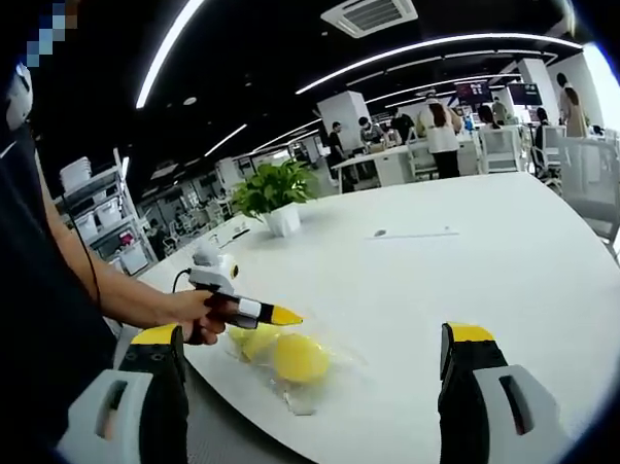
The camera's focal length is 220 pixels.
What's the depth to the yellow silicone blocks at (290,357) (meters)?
0.28 meters
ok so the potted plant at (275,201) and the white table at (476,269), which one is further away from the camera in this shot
The potted plant
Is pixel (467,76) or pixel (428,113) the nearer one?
Pixel (428,113)
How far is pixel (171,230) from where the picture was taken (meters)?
5.04 meters
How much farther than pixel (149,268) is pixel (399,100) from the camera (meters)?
3.84 meters
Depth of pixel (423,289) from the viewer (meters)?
0.36 meters
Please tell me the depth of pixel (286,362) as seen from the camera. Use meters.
0.28 meters
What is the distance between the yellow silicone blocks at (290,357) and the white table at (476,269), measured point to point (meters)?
0.38 meters
